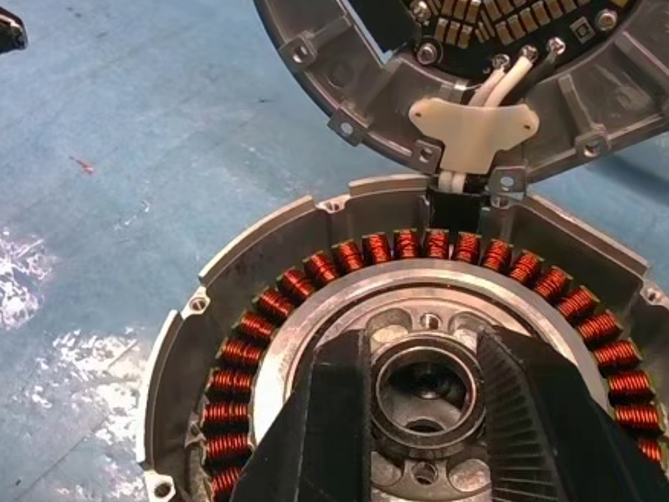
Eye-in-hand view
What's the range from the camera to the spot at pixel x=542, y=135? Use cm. 11.7 cm
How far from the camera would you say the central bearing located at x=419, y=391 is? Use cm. 10.8 cm
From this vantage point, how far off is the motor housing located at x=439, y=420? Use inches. 4.1 in
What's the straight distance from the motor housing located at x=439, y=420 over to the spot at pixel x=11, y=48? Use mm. 121 mm
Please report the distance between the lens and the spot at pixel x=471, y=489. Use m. 0.094 m
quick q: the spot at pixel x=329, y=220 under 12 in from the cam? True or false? true
